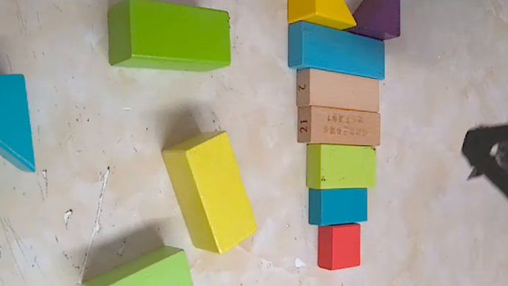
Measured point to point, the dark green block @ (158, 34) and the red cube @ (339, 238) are 19.0 cm apart.
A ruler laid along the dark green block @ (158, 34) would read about 6.6 cm.
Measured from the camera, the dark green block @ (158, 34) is 25.5 cm away.
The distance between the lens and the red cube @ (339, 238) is 35.7 cm.
